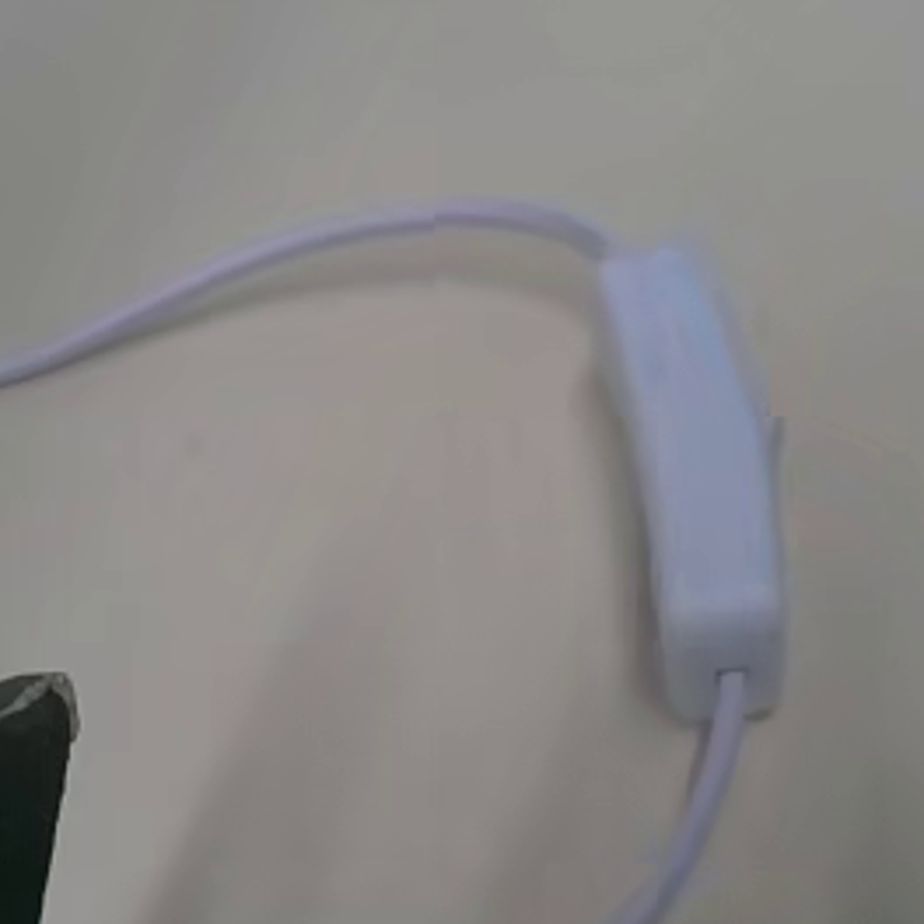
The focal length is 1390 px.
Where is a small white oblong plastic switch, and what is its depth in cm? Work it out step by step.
Pixel: (680, 365)
Endpoints: (638, 492), (772, 468)
Size in pixels = √((772 - 638)² + (492 - 468)²) = 136 px
Actual size ≈ 1.6 cm
Distance from the camera = focal length × actual size / size in pixels = 1390 × 1.6 / 136 = 16.4 cm
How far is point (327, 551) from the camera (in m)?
0.19
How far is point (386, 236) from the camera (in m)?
0.22
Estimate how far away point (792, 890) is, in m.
0.16
